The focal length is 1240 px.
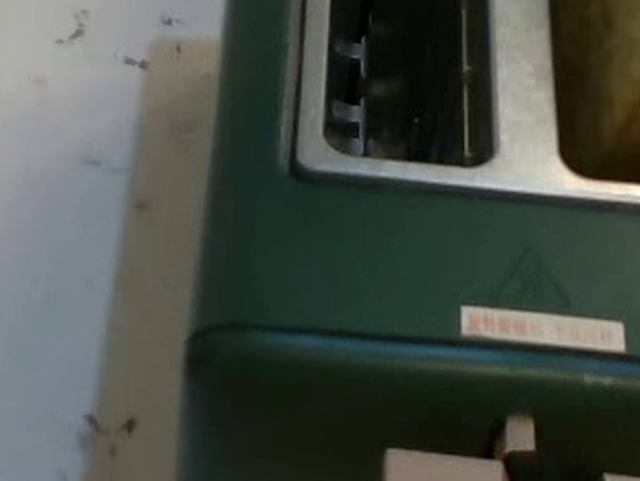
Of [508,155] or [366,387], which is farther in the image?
[508,155]

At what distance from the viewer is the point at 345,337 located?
0.23 metres

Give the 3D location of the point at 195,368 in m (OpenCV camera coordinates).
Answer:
(-0.023, 0.024, 0.230)

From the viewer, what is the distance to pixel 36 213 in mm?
425

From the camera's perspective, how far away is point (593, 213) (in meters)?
0.24

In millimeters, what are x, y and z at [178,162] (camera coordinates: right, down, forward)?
(-50, -28, 443)

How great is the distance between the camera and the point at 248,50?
267mm

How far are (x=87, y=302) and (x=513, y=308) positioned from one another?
0.683 ft

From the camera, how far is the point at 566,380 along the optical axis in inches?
8.86

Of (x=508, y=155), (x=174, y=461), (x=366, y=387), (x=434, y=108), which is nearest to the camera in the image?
(x=366, y=387)

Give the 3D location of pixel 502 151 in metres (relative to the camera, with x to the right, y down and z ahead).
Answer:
(0.037, -0.018, 0.251)

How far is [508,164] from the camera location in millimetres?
249

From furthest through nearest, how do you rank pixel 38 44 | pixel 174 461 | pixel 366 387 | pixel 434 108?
pixel 38 44 > pixel 174 461 > pixel 434 108 > pixel 366 387

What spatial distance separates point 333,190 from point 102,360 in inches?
6.86

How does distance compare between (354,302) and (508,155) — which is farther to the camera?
(508,155)

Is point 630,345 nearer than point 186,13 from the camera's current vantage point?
Yes

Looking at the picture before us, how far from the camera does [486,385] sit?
225 millimetres

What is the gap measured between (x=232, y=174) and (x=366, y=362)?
0.159 feet

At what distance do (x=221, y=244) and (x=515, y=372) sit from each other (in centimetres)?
6.0

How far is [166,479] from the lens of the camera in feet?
1.22

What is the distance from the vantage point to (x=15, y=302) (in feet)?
1.32

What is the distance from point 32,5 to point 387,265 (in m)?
0.29

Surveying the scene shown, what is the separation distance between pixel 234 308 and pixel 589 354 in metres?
0.07
